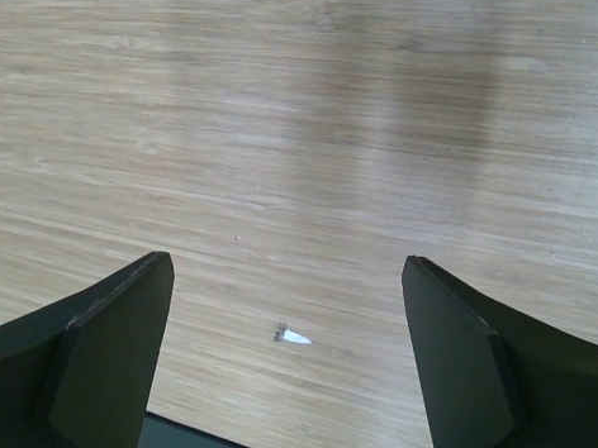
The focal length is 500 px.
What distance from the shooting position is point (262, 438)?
1.008 feet

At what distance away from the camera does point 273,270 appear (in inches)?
9.92

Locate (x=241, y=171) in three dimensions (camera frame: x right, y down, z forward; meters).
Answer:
(-0.027, -0.025, 0.235)

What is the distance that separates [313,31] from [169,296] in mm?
119

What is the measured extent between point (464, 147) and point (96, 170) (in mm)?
189

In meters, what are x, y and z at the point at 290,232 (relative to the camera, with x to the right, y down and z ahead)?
(-0.004, 0.004, 0.239)

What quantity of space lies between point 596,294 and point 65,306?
0.195 metres

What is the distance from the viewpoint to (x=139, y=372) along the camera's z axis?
12.1 centimetres

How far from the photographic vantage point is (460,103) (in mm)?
188

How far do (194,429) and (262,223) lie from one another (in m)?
0.167

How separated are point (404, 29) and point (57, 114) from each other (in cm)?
18.6

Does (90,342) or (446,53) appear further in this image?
(446,53)

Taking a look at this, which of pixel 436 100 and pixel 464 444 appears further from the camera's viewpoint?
pixel 436 100

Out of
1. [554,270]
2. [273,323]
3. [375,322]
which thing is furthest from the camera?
[273,323]

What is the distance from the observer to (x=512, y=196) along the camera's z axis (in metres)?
0.196

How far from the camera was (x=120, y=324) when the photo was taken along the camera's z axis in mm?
107

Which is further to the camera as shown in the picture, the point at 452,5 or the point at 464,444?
the point at 452,5

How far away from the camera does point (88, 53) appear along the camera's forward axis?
0.238m

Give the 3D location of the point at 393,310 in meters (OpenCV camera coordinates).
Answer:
(0.045, 0.041, 0.237)

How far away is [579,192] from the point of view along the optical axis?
0.187 metres

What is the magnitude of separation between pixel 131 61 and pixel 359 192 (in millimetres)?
125

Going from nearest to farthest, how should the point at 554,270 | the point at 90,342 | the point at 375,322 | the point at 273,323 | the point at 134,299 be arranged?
the point at 90,342, the point at 134,299, the point at 554,270, the point at 375,322, the point at 273,323

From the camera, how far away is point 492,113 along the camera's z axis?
18.6cm
